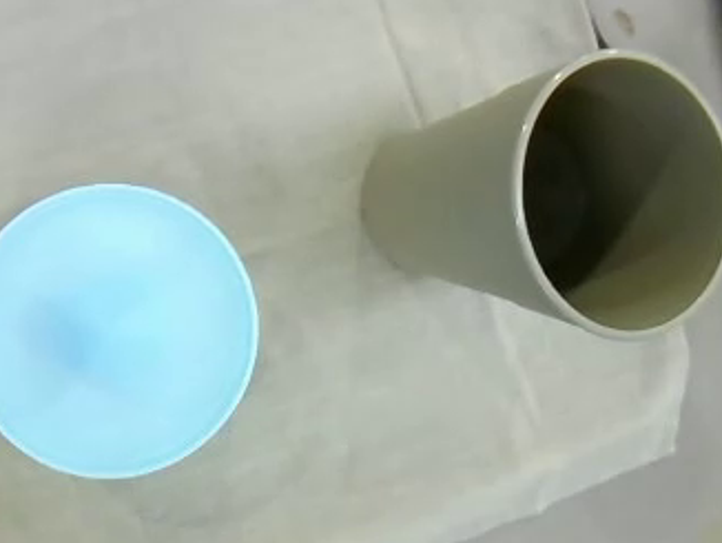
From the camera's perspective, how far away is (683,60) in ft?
1.445

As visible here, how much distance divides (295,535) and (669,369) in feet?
0.763

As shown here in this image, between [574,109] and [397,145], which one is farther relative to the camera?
[397,145]

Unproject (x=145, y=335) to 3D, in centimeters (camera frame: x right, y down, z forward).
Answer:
(-8.6, 2.5, 31.3)

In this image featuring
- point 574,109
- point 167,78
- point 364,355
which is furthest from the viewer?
point 364,355

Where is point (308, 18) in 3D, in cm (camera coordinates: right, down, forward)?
(-2.2, -11.8, 36.3)

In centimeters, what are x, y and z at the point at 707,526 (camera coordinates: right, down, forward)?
(22.9, 15.6, 47.1)

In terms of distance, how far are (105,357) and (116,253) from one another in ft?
0.140

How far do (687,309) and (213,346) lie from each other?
177 mm

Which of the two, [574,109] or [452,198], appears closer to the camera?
[452,198]

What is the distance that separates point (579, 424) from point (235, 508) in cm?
18.2

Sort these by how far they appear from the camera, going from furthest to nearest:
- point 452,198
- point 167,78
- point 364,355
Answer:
point 364,355, point 167,78, point 452,198

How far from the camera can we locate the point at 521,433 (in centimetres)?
40.0

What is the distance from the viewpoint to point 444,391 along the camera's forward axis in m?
0.394

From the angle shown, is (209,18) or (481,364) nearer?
(209,18)

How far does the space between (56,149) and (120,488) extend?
0.512ft

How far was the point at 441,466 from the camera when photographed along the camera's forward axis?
1.278 ft

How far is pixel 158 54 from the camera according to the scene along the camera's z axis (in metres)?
0.344

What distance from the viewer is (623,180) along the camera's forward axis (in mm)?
304

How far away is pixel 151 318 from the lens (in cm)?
31.4

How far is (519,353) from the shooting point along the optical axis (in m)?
0.405

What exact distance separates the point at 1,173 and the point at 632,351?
327mm

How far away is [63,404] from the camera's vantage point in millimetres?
298
